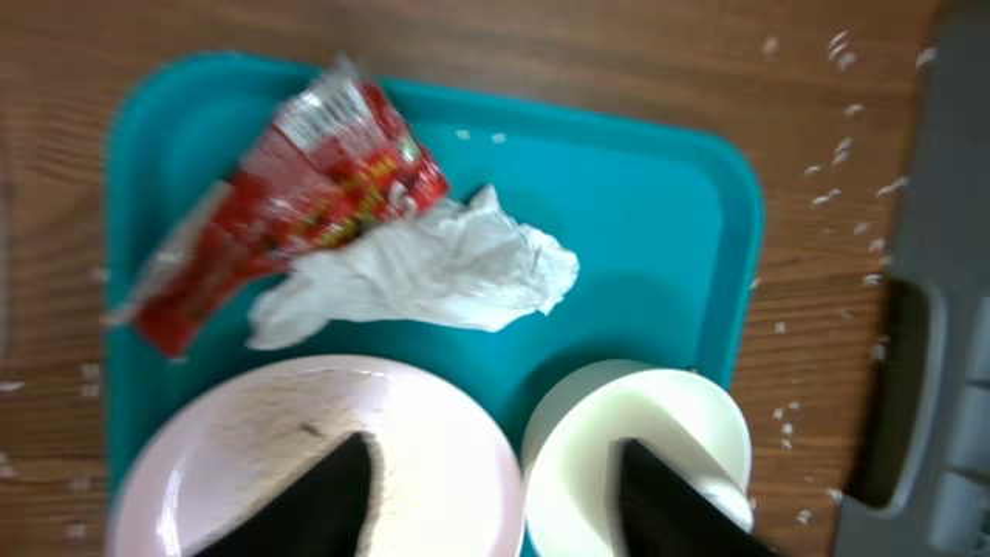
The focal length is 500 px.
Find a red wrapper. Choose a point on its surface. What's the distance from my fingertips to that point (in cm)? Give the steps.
Where the fingertips would meet: at (491, 457), depth ~ 9.5 cm
Red wrapper: at (337, 172), depth ~ 20.8 cm
Forward = object depth - fingertip depth = 20.8 - 9.5 = 11.3 cm
Right of the fingertips ~ -6.5 cm
Down from the fingertips ~ -7.8 cm
Distance = sqrt(forward**2 + right**2 + down**2) = sqrt(11.3**2 + (-6.5)**2 + (-7.8)**2) = 15.2 cm
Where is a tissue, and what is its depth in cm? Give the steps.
Position in the image: (455, 268)
Edge pixels: (250, 338), (553, 238)
Size in pixels = sqrt((553 - 250)**2 + (338 - 238)**2) = 319 px
True size ~ 14.1 cm
Distance = focal length * true size / size in pixels = 500 * 14.1 / 319 = 22.1 cm
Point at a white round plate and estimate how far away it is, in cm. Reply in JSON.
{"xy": [235, 446], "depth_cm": 23.3}
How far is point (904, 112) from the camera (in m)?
0.296
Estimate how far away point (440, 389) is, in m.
0.242
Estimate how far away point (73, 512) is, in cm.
23.1
